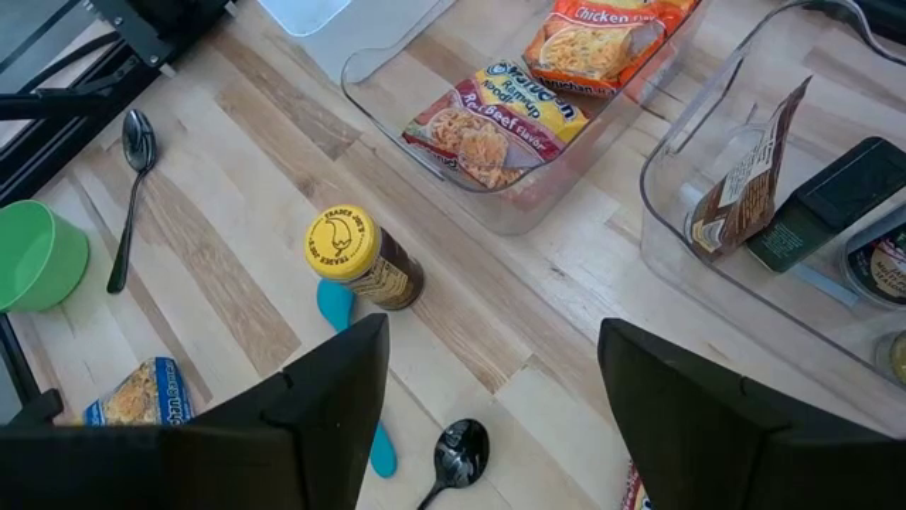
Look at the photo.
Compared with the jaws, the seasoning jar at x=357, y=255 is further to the left in the image.
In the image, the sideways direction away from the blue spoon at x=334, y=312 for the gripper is right.
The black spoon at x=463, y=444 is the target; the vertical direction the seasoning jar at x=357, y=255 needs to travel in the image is down.
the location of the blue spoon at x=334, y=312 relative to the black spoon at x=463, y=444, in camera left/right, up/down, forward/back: 4.1 inches to the left, 3.2 inches up and 2.7 inches forward
